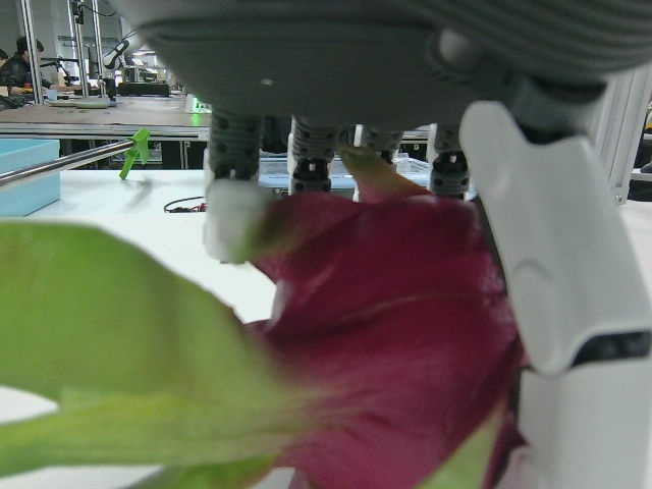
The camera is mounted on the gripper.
Looking through the camera, the fruit located at (x=409, y=336) is about 101 millimetres away.
The Euclidean distance from the fruit located at (x=409, y=336) to the spot at pixel (x=65, y=267) measures 70 millimetres.
The Euclidean distance from the spot at pixel (x=617, y=336) to the spot at pixel (x=201, y=257) measures 340 millimetres.
The spot at pixel (x=201, y=257) has a depth from the camera of 377 millimetres.
